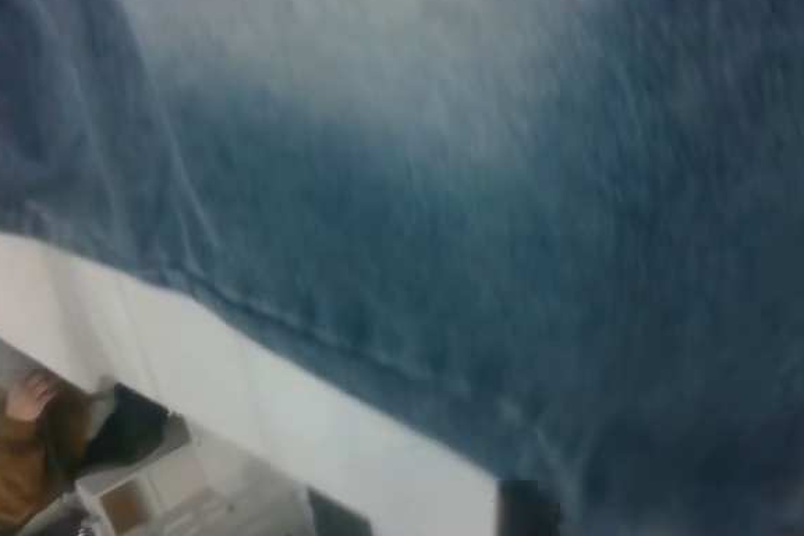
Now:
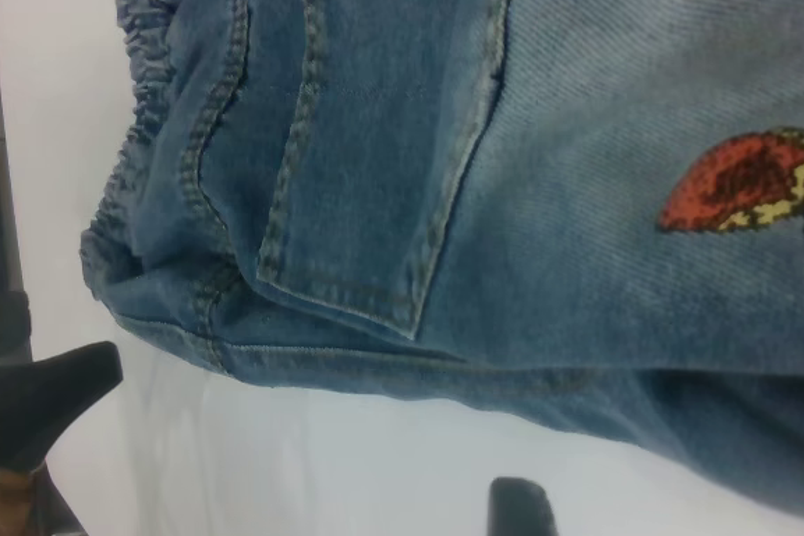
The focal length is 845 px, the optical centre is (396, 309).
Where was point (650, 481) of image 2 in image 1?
out of view
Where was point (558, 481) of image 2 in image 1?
out of view
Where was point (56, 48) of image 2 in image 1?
out of view
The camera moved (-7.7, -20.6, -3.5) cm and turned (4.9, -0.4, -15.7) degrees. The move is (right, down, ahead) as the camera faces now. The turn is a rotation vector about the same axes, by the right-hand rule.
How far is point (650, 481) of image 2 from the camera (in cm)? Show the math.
Match in image 1: out of view, so can't triangulate
Depth ≈ 20.7 cm
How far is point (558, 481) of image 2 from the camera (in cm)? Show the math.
Match in image 1: out of view, so can't triangulate
Depth ≈ 23.4 cm
